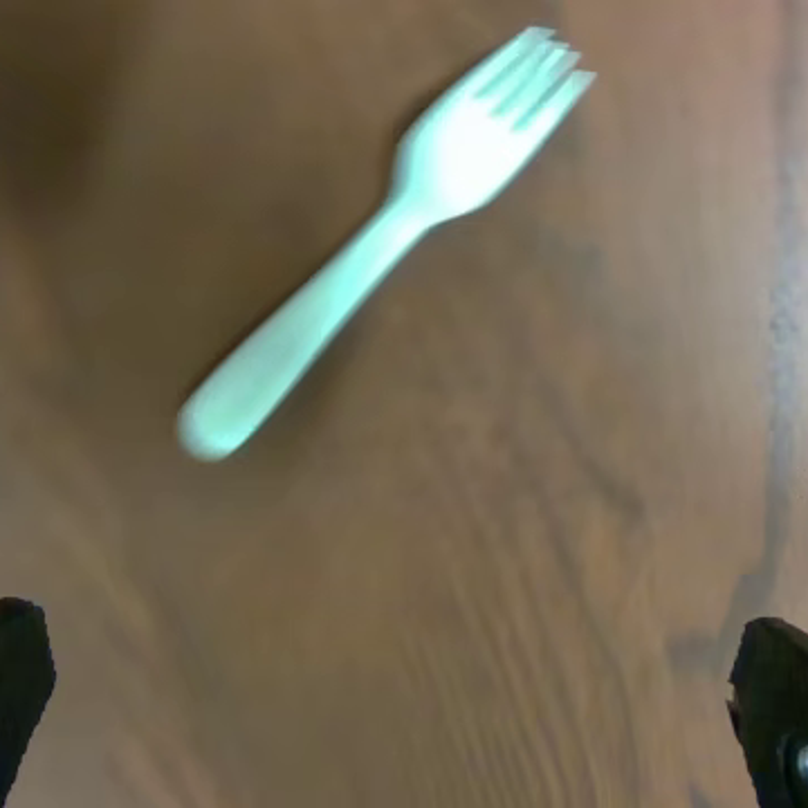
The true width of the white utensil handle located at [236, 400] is 2 cm.
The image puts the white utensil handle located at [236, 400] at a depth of 23 cm.
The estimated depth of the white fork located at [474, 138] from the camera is 19 cm.
